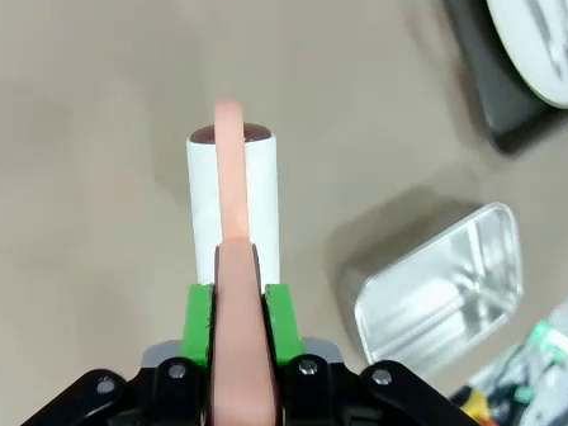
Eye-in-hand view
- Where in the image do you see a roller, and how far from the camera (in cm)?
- 232,197, 17.5cm
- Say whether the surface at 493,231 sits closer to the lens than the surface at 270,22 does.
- No.
